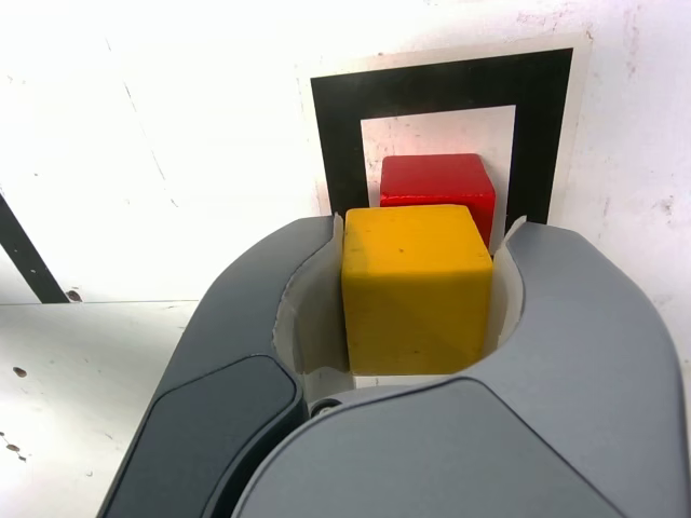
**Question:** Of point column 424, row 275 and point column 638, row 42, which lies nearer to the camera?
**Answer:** point column 424, row 275

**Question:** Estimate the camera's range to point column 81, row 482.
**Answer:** about 38.9 centimetres

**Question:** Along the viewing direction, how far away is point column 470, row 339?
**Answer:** about 11.5 centimetres

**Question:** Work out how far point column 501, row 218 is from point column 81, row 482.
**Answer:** about 43.6 centimetres

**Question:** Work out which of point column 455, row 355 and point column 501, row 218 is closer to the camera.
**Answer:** point column 455, row 355

